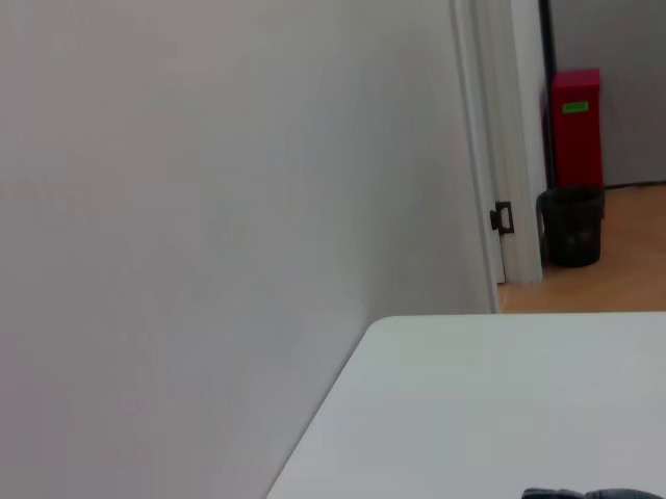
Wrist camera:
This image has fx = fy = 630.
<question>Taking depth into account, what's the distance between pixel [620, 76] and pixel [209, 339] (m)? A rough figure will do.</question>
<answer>2.95 meters</answer>
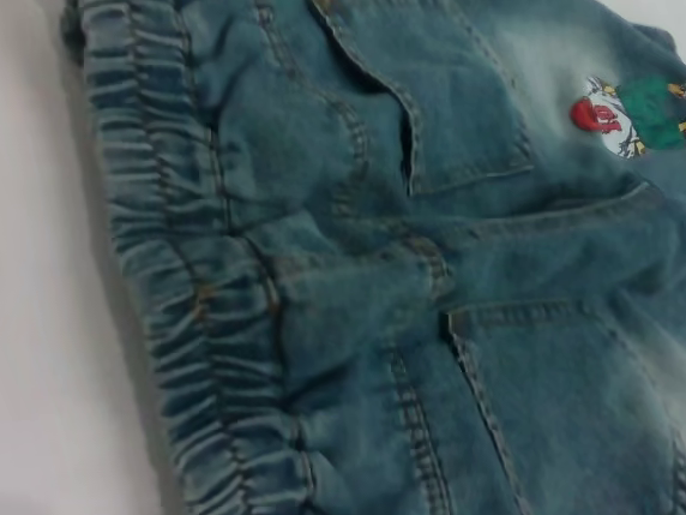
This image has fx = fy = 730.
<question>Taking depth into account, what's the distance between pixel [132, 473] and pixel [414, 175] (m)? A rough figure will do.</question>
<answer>0.19 meters</answer>
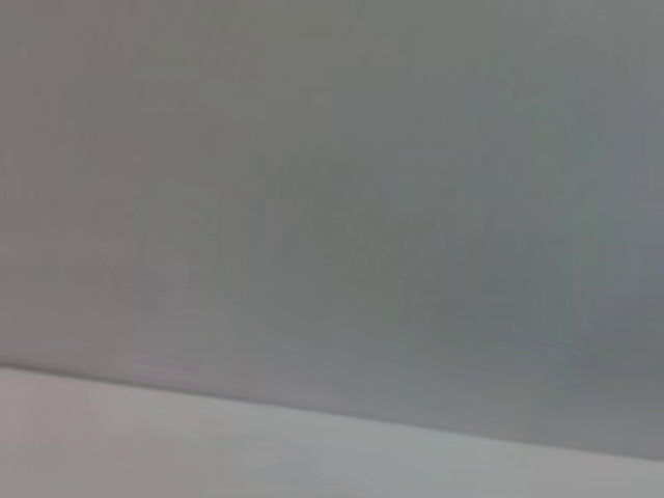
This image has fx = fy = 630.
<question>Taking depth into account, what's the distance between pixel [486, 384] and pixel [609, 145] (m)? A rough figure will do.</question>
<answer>0.17 meters</answer>
